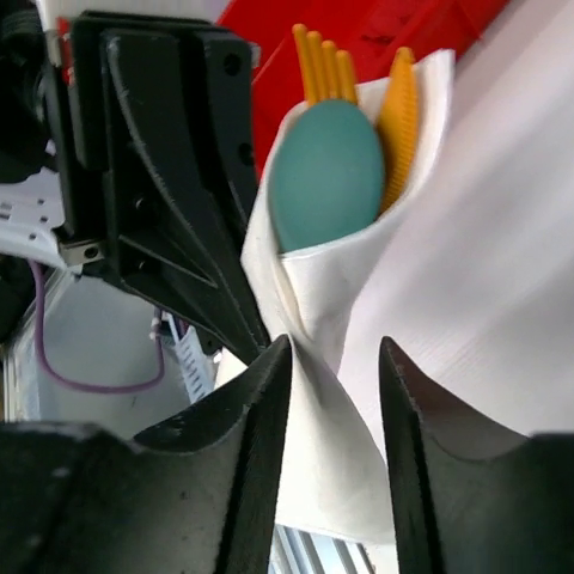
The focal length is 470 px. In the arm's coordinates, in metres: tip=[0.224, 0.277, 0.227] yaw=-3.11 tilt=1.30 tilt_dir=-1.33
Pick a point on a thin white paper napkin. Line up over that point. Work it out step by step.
Thin white paper napkin: pixel (335, 490)
Going straight down, the gripper lands at: (335, 343)
Offset right in the picture ≈ -0.008 m
Offset up in the picture ≈ -0.045 m
Picture right, in the arm's axes = (cos(yaw), sin(yaw)) = (cos(-3.11), sin(-3.11)) = (-1.000, -0.032)
Picture up, in the arm's axes = (-sin(yaw), cos(yaw)) = (0.032, -1.000)
Move = offset right × picture right + offset up × picture up = -0.008 × (-1.000, -0.032) + (-0.045) × (0.032, -1.000) = (0.007, 0.045) m
Target = tip + move = (0.224, 0.277) + (0.007, 0.045) = (0.231, 0.322) m
Distance to move = √(0.007² + 0.045²) = 0.046 m
Lined up already (within 0.02 m)? 0.046 ≥ 0.02, so no
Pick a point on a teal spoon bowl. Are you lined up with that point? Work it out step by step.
Teal spoon bowl: pixel (327, 172)
Going straight down, the gripper lands at: (335, 343)
Offset right in the picture ≈ 0.026 m
Offset up in the picture ≈ 0.032 m
Picture right, in the arm's axes = (cos(yaw), sin(yaw)) = (cos(-3.11), sin(-3.11)) = (-1.000, -0.032)
Picture up, in the arm's axes = (-sin(yaw), cos(yaw)) = (0.032, -1.000)
Move = offset right × picture right + offset up × picture up = 0.026 × (-1.000, -0.032) + 0.032 × (0.032, -1.000) = (-0.025, -0.033) m
Target = tip + move = (0.224, 0.277) + (-0.025, -0.033) = (0.199, 0.244) m
Distance to move = √((-0.025)² + (-0.033)²) = 0.041 m
Lined up (within 0.02 m)? 0.041 ≥ 0.02, so no
